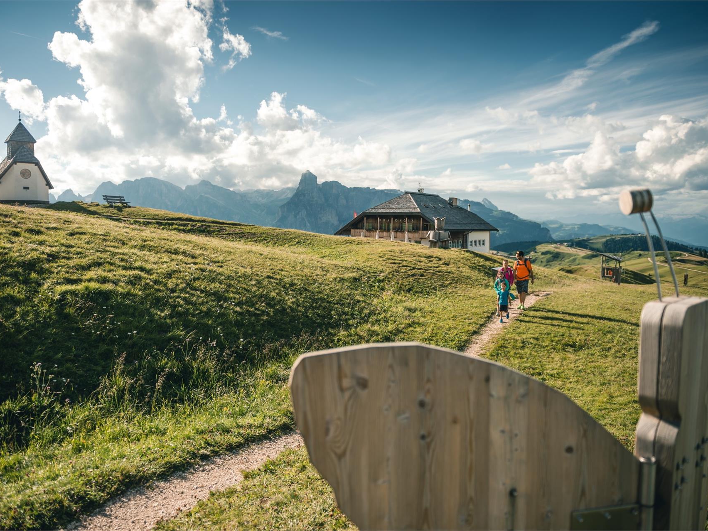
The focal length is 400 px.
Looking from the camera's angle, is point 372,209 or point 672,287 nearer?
point 672,287

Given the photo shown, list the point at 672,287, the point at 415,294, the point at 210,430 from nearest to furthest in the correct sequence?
1. the point at 210,430
2. the point at 415,294
3. the point at 672,287

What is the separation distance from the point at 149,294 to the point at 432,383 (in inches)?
453

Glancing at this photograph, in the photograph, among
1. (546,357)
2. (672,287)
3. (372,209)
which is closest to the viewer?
(546,357)

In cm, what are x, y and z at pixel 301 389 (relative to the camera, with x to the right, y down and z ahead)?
(-24, 58, 184)

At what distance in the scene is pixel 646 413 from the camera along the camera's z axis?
7.38 ft

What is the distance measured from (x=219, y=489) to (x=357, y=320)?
9.47 metres

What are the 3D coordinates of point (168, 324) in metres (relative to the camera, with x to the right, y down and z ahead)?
(-4.81, 1.54, 10.26)

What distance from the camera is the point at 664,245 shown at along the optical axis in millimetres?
2049

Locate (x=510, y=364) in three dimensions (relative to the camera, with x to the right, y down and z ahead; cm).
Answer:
(427, 269, 1086)

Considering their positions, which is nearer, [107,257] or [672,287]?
[107,257]

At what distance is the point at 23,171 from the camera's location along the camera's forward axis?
49.6 metres

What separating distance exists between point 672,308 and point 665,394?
1.50 feet

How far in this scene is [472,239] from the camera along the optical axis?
2360 inches

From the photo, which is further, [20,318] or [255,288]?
[255,288]

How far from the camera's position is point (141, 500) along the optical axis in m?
5.12

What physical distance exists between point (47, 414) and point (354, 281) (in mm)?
14619

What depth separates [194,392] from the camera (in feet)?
26.6

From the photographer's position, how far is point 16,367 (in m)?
7.32

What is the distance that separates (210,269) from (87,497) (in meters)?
11.4

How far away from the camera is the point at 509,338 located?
43.4 feet

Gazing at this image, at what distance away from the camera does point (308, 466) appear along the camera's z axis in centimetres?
599

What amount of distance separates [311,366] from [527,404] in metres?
1.15
